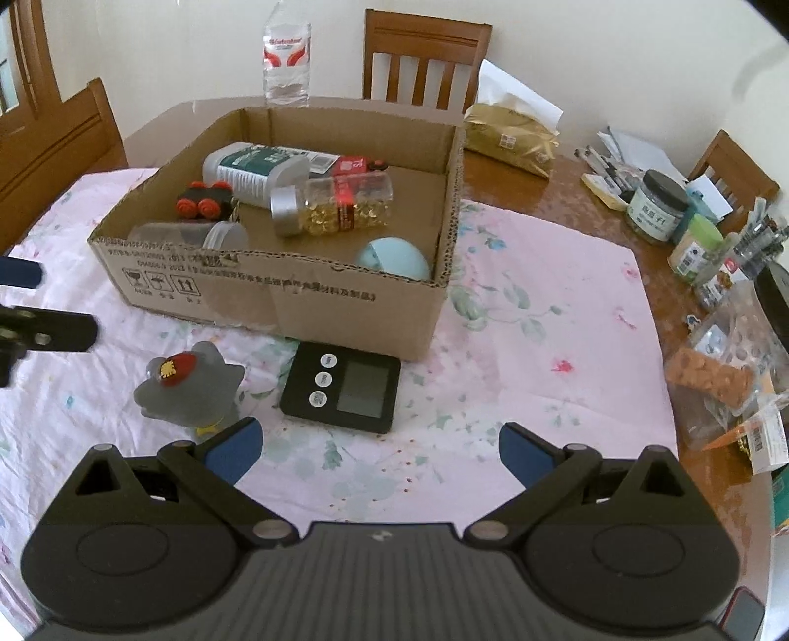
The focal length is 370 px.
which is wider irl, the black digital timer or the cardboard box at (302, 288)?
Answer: cardboard box
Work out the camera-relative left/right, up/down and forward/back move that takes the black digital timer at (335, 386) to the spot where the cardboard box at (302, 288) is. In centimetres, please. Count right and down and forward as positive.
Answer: (-1.5, -5.7, -2.5)
